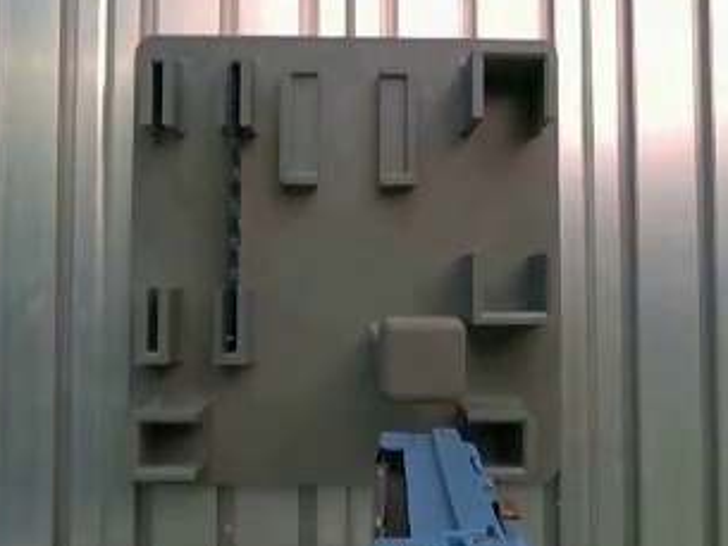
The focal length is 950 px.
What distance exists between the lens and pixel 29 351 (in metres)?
0.46

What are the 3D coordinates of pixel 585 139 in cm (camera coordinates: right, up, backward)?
(11.1, 6.7, -46.6)

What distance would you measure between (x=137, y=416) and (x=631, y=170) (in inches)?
10.38

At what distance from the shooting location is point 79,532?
0.46 m

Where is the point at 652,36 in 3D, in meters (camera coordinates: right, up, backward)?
(0.145, 0.119, -0.467)

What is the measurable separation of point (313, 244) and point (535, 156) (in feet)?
0.38

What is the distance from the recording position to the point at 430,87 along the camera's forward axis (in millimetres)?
456

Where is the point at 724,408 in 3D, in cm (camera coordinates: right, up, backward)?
(17.9, -6.7, -46.3)

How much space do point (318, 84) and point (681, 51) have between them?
0.602 ft

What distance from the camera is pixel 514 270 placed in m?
0.45

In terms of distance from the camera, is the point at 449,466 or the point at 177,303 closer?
the point at 449,466

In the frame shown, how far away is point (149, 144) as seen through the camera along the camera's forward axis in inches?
17.98

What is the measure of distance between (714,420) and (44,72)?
0.37 meters

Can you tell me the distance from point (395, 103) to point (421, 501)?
0.30 meters

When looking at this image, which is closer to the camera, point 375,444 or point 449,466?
point 449,466

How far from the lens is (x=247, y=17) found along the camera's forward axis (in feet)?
1.52

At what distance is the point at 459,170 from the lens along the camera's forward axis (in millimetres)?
456

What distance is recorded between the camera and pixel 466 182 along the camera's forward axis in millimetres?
457

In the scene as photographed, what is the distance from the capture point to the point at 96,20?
1.525 ft

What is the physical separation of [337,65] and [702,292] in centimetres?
21.3
